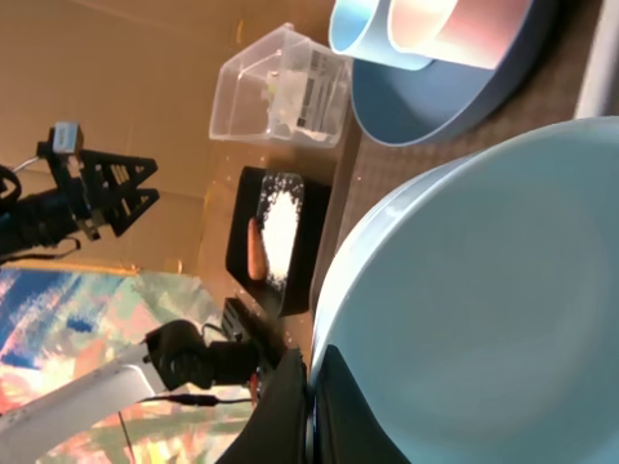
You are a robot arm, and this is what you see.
<question>distance point column 174, row 59 and point column 542, row 420
Measure in millimeters.</question>
<answer>It's about 1056 mm.</answer>
<question>Depth to point column 437, row 79, please. Measure in millimeters.</question>
<answer>It's 369 mm away.</answer>
<question>dist point column 463, row 76 to point column 458, row 419? Measure in millimeters.</question>
<answer>They're about 289 mm apart.</answer>
<question>Depth of point column 458, row 419 from the viewer? Measure in millimeters.</question>
<answer>It's 136 mm away.</answer>
<question>the depth at point column 174, row 59? Measure in millimeters.</question>
<answer>Close to 993 mm.</answer>
<question>Please compare point column 356, row 145 and point column 182, row 335 and say which is nearer to the camera.</question>
<answer>The closer one is point column 356, row 145.</answer>
